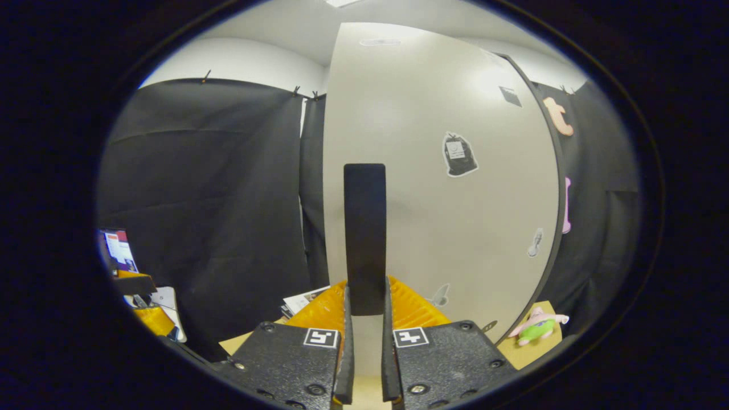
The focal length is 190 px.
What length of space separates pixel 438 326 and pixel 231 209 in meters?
0.901

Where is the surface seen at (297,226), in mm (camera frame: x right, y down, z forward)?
(-371, 109, 928)

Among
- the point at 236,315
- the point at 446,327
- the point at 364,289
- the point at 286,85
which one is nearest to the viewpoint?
the point at 446,327

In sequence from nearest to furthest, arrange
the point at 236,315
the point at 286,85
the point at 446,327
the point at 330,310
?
the point at 446,327 → the point at 330,310 → the point at 236,315 → the point at 286,85

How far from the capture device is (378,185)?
0.383ft

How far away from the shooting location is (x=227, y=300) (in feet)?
2.129

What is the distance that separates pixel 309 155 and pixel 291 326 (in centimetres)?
99.0

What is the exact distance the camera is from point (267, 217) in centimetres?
77.3

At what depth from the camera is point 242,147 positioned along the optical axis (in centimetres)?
69.7

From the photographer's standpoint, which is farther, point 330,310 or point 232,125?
point 232,125

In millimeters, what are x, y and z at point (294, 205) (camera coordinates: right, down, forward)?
(-378, -22, 916)

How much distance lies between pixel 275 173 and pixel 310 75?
2.879ft

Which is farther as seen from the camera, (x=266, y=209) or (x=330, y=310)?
(x=266, y=209)

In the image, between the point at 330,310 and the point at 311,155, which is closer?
the point at 330,310

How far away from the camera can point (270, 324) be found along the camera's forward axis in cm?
6.1

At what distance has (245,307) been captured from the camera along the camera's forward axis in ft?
2.176

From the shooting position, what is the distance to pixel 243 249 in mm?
681

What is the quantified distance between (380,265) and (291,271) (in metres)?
0.907

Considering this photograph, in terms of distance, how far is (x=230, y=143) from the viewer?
0.684 m

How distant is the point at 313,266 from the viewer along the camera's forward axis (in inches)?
38.10

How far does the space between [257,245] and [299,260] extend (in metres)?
0.275

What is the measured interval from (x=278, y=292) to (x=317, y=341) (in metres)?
0.937

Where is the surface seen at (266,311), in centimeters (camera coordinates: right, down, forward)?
(-50.5, 58.8, 69.1)
